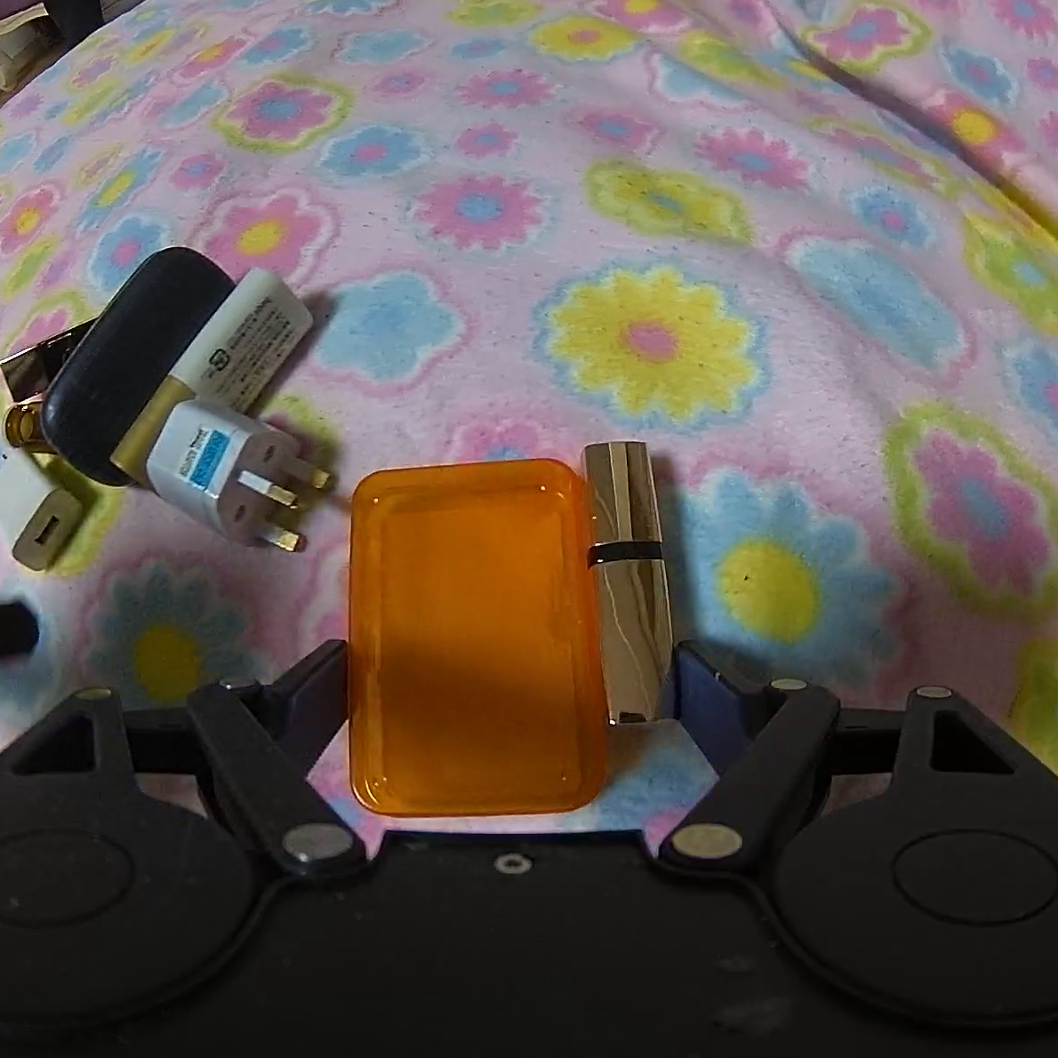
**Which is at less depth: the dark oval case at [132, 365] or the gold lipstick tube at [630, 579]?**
It's the gold lipstick tube.

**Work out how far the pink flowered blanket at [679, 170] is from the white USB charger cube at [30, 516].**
My estimate is 27.9 cm.

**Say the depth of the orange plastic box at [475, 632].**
Estimated at 13.6 cm.

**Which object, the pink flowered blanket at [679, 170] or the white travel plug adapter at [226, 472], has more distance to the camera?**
It would be the pink flowered blanket.

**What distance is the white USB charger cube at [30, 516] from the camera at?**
Around 19.5 cm.

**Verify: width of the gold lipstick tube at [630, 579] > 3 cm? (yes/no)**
no

